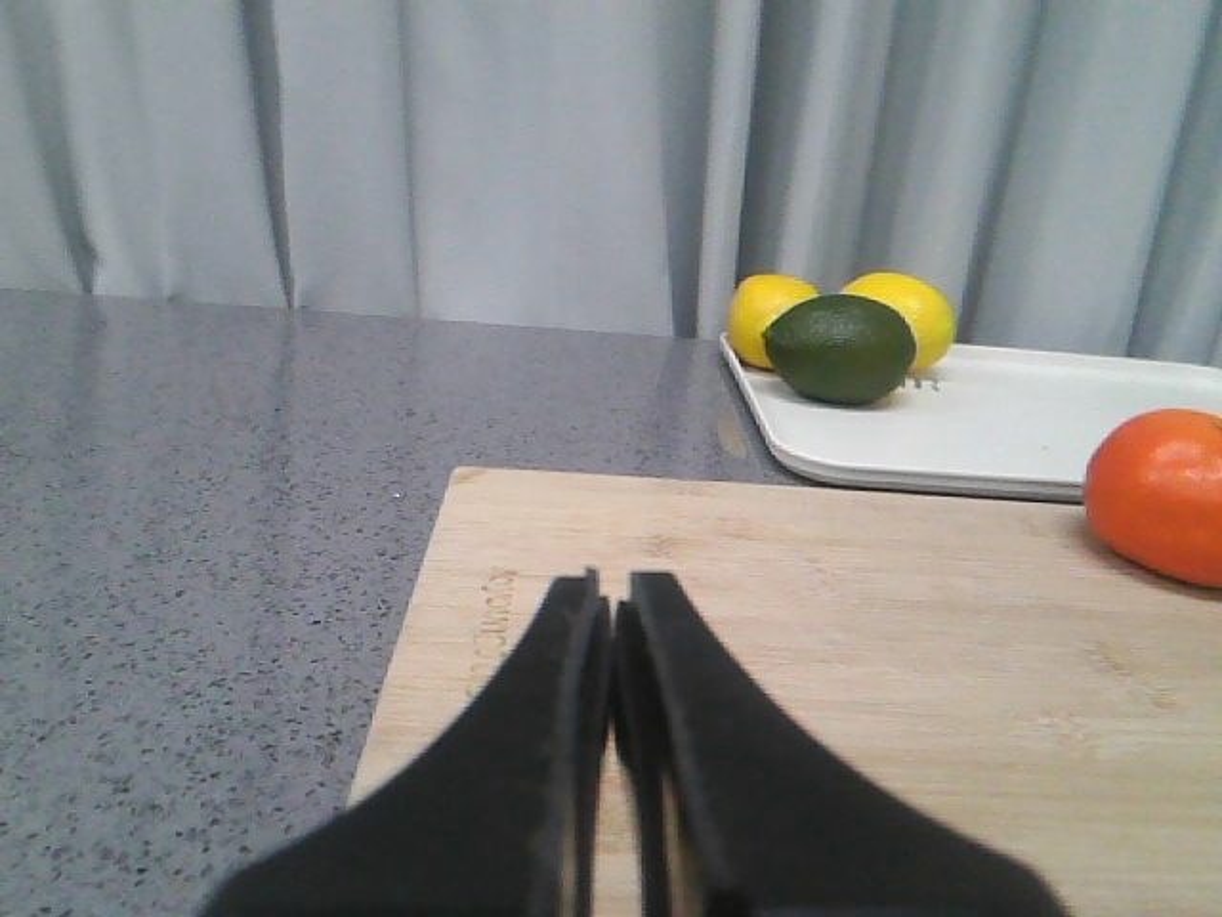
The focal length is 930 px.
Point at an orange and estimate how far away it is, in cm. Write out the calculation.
Position in the image: (1152, 495)
Edges: (1152, 411), (1152, 568)
Size in the image = 568 − 411 = 157 px
True size ≈ 6.0 cm
Depth = focal length × true size / size in the image = 930 × 6.0 / 157 = 35.5 cm
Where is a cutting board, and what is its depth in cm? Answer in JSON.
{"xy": [1024, 682], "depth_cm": 27.4}
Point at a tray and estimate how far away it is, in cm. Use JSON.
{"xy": [999, 421], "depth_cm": 56.0}
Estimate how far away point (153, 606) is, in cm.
30.0
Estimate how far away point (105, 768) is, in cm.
23.0
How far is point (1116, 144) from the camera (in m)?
0.683
